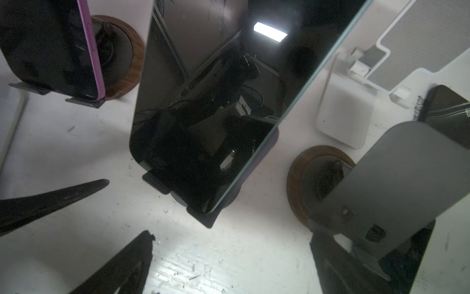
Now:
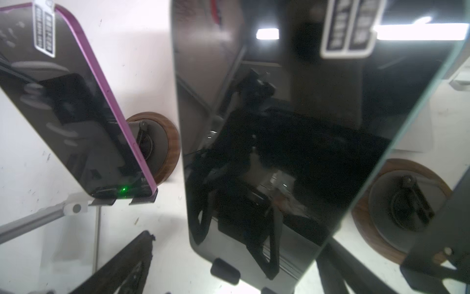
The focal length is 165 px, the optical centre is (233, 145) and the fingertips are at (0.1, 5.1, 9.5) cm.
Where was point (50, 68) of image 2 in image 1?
out of view
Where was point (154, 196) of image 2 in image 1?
[99, 102]
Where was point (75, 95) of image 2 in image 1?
out of view
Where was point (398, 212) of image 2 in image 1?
[321, 187]
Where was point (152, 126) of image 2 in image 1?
[118, 35]
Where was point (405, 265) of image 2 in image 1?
[311, 217]
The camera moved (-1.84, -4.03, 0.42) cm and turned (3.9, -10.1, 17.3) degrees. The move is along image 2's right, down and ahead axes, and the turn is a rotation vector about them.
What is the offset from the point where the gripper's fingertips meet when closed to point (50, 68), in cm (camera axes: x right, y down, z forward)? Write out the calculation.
In image 1: out of view, so can't triangulate
Depth: about 10.3 cm
Right of the camera: about -11.5 cm
Down from the camera: about -4.4 cm
Offset = (right, down, depth) - fingertips = (-11.5, -4.4, 10.3) - (0.1, 5.1, 9.5) = (-11.6, -9.5, 0.8) cm
If I closed now, would that point be between the fingertips? no
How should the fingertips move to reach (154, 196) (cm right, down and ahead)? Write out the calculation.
In image 1: (99, 102)
Lens distortion: small, but non-square pixels can throw off triangulation
Depth: about 16.8 cm
Right of the camera: about -8.0 cm
Down from the camera: about 4.8 cm
Offset = (right, down, depth) - fingertips = (-8.0, 4.8, 16.8) - (0.1, 5.1, 9.5) = (-8.1, -0.3, 7.3) cm
If I closed now, would that point be between the fingertips? no
